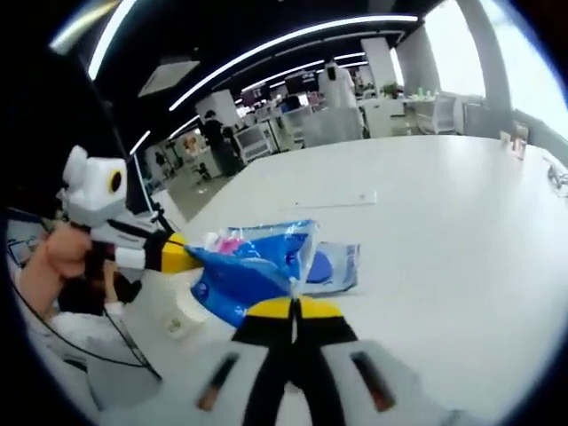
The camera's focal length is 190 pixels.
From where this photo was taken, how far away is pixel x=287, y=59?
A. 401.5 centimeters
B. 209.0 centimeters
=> A. 401.5 centimeters
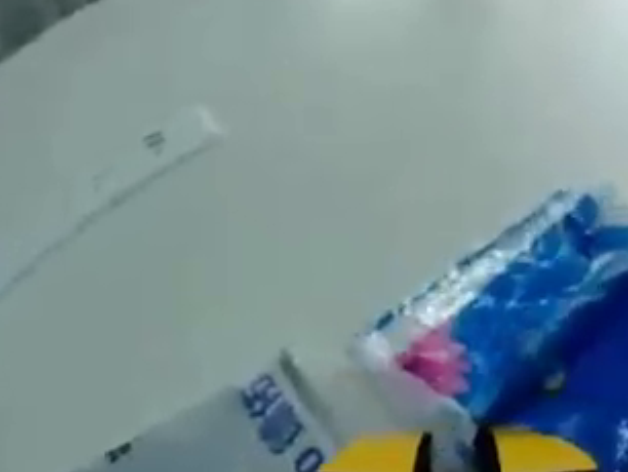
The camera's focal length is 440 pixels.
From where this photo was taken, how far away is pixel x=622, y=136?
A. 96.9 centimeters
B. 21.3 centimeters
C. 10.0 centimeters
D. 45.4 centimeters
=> B. 21.3 centimeters
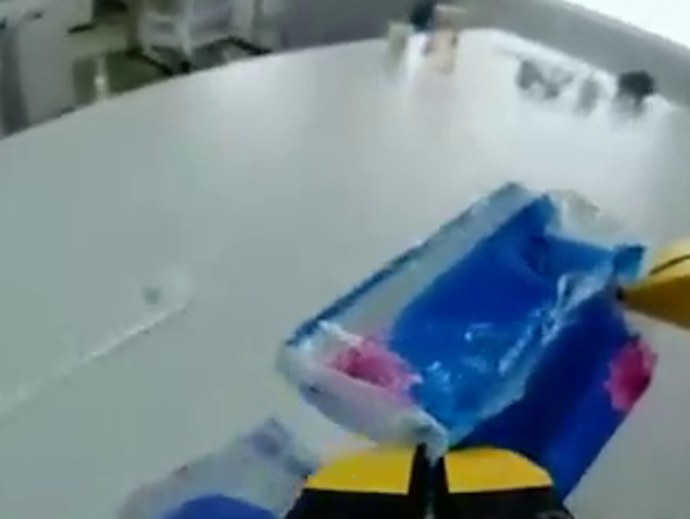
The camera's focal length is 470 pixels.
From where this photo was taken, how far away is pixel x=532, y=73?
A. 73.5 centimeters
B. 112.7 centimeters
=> B. 112.7 centimeters
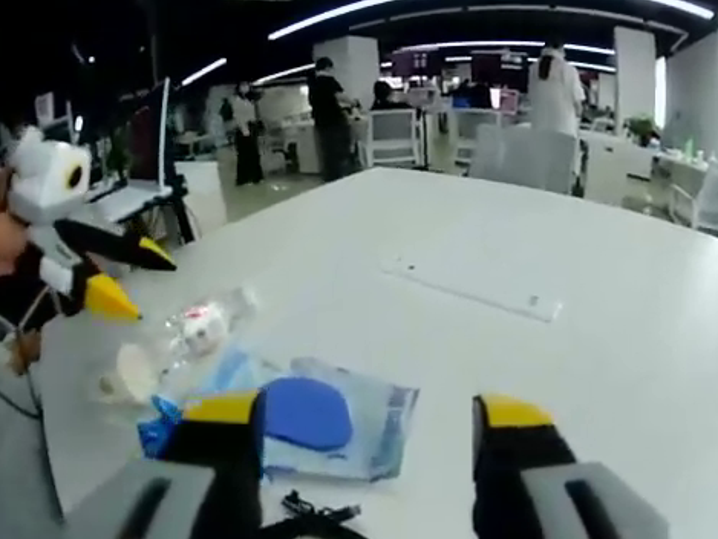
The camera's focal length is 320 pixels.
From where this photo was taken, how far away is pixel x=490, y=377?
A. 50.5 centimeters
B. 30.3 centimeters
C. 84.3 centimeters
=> B. 30.3 centimeters
